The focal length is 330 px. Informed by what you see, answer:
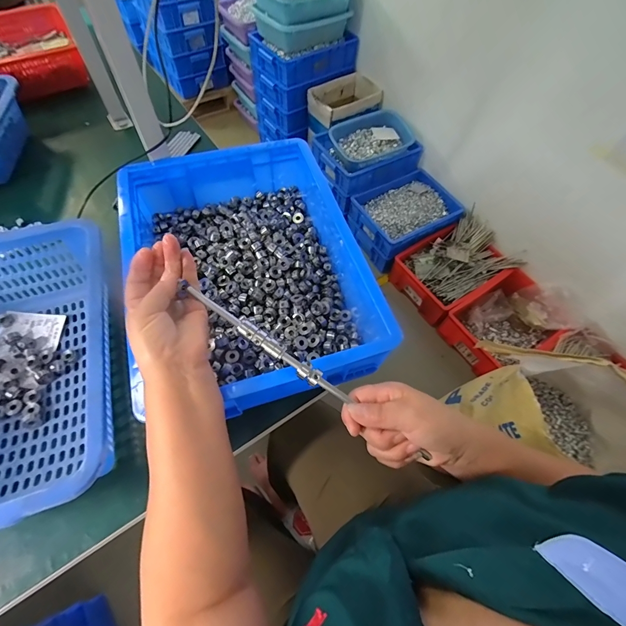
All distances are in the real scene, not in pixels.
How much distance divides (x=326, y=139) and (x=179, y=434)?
1630mm

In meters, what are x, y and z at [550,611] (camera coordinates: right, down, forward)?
(0.118, 0.149, 0.165)

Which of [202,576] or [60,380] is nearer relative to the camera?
[202,576]

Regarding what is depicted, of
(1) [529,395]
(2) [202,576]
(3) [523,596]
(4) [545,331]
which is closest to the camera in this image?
(3) [523,596]

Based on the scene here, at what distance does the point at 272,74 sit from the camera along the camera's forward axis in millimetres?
1560

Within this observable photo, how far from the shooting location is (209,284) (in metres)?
0.493

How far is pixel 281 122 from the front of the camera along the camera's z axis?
1697 millimetres

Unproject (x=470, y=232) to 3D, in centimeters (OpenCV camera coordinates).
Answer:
(71.3, -36.2, 149.9)

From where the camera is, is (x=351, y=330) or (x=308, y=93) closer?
(x=351, y=330)

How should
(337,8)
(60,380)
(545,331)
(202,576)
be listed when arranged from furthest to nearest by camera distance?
(337,8), (545,331), (60,380), (202,576)

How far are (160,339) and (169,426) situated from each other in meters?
0.079

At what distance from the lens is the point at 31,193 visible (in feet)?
2.136

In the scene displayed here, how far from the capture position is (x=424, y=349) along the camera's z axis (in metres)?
1.401

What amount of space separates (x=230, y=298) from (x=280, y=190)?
25.4 cm

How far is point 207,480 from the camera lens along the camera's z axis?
29.3 centimetres

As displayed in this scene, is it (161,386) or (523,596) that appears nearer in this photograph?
(523,596)

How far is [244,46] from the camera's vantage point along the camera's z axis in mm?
1687

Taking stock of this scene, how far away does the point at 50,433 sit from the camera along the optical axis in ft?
1.395

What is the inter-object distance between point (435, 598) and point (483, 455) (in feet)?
0.485

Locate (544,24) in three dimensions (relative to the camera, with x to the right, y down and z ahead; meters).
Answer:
(0.504, -0.627, 0.721)

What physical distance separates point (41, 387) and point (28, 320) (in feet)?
0.371

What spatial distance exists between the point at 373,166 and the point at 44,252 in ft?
4.435

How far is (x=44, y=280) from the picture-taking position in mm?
492
